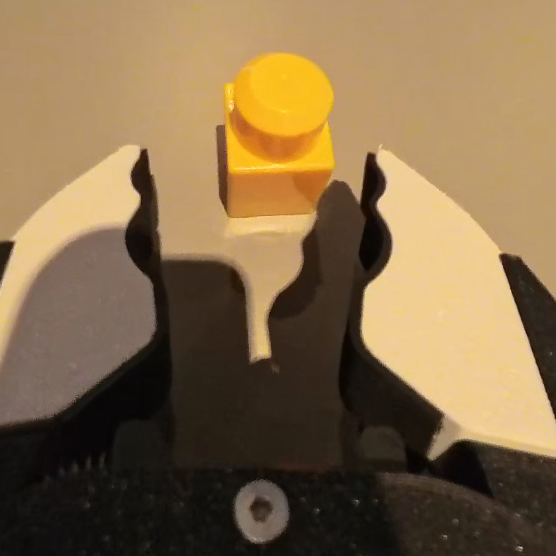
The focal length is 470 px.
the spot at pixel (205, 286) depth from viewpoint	16 cm
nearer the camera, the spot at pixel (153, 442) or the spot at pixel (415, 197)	the spot at pixel (153, 442)
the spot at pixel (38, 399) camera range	7 cm
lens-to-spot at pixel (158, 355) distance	8 cm
